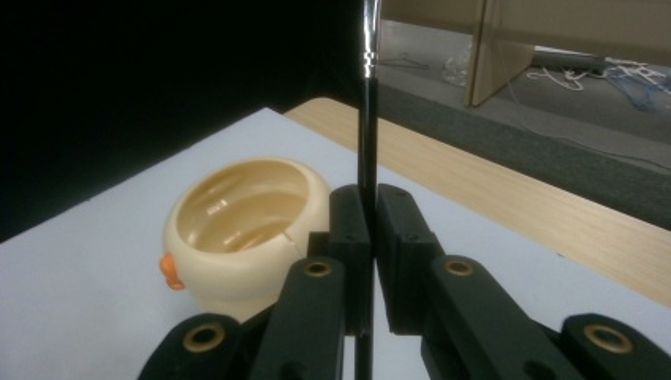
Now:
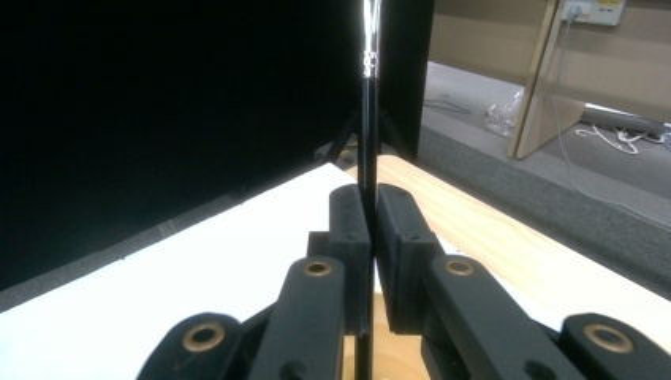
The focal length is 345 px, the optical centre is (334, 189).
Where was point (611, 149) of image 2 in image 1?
[559, 88]
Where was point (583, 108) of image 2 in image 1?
[532, 52]
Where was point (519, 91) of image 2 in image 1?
[470, 40]
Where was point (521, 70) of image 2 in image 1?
[467, 18]
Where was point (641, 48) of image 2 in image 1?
out of view
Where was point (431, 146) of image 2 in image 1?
[391, 103]
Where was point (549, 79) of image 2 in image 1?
[494, 25]
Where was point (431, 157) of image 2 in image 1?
[392, 113]
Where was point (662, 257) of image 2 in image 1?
[599, 179]
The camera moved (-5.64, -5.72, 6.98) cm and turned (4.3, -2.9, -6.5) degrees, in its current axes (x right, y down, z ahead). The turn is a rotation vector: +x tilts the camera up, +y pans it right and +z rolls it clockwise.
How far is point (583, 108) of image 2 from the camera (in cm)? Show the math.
Same point in image 1: (532, 52)
Lens distortion: small
Without the rotation = (532, 52) rotated by (-4.3, 2.9, 6.5) degrees = (564, 101)
Shift in x = 564 - 583 = -19 px
Pixels from centre = 564 - 334 = 230 px
Depth = (focal length × move right - pixels from centre × move ahead) / shift = (345 × (-5.64) - 230 × 6.98) / (-19) = (-1945.8 - 1605.4) / (-19) = -3551.2 / (-19) = 186.9 cm
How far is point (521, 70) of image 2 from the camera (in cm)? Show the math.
Same point in image 1: (467, 18)
Lens distortion: small
Without the rotation = (467, 18) rotated by (-4.3, 2.9, 6.5) degrees = (500, 62)
Shift in x = 500 - 521 = -21 px
Pixels from centre = 500 - 334 = 166 px
Depth = (focal length × move right - pixels from centre × move ahead) / shift = (345 × (-5.64) - 166 × 6.98) / (-21) = (-1945.8 - 1158.68) / (-21) = -3104.48 / (-21) = 147.8 cm
